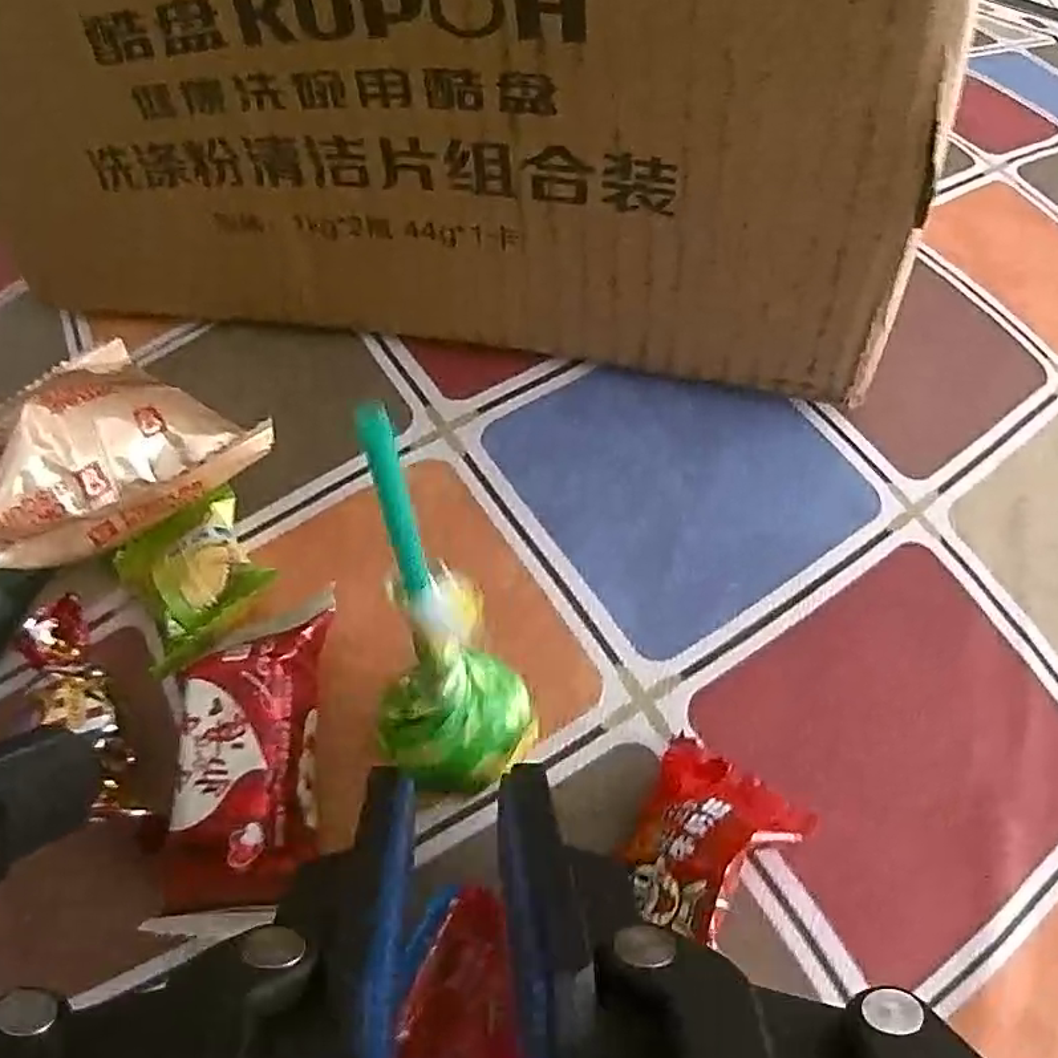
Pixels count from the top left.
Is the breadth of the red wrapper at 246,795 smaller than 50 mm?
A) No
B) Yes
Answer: B
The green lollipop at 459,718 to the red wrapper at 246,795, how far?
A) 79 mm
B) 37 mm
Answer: B
